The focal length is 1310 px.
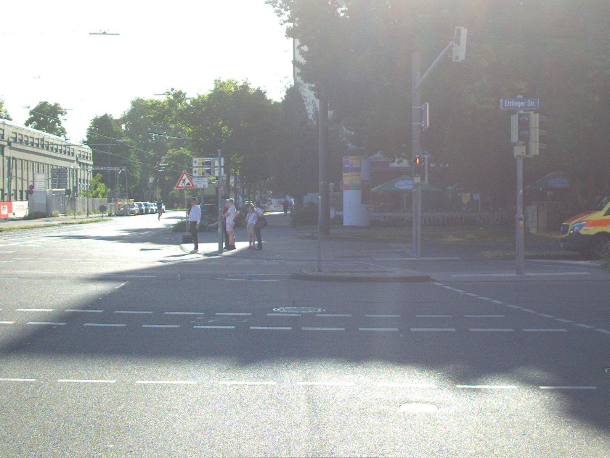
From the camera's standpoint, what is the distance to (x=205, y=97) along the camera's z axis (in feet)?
258

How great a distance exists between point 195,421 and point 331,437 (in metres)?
1.13

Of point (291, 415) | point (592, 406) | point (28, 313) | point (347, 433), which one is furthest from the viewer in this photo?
point (28, 313)

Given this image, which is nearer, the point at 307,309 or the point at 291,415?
the point at 291,415

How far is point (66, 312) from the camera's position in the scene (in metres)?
17.9

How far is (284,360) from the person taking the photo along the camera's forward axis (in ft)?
43.3

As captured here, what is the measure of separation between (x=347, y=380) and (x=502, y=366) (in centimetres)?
205

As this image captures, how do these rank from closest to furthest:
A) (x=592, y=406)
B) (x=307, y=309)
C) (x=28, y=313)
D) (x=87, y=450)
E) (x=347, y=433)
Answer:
(x=87, y=450), (x=347, y=433), (x=592, y=406), (x=28, y=313), (x=307, y=309)

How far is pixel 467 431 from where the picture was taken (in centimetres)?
924

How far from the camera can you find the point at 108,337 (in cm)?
1510

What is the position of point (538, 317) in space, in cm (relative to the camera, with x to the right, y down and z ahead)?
(323, 121, 1809)

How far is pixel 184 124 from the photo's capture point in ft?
260

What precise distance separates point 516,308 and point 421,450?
1110 cm

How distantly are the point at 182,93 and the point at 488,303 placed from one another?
6029 centimetres

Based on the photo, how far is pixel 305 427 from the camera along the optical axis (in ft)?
30.6

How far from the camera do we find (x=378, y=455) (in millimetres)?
8308

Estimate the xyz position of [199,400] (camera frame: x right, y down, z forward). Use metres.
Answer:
(-0.84, 1.36, 10.47)

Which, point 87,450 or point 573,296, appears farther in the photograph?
point 573,296

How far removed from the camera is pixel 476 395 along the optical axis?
11.0m

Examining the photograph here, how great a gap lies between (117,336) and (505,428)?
6.80 metres

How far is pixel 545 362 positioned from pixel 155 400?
15.4 feet

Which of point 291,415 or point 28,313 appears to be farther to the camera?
point 28,313

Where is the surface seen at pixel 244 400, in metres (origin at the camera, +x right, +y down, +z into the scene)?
(-0.49, 1.38, 10.61)
